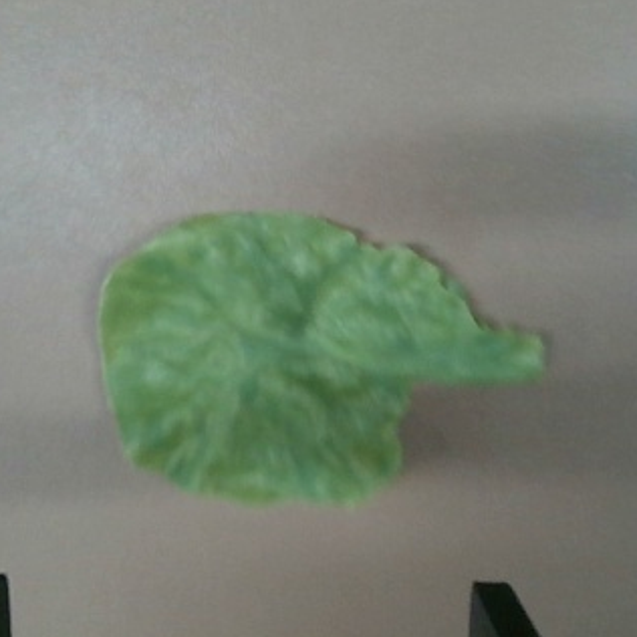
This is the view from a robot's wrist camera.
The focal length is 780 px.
> Quick one: is the crinkled green lettuce leaf under 7 inches wide?
yes
> How long would the crinkled green lettuce leaf be if I held it up to a ruler? (in inches)
6.0 inches
> distance from camera to the crinkled green lettuce leaf? (in inches)
10.7 inches
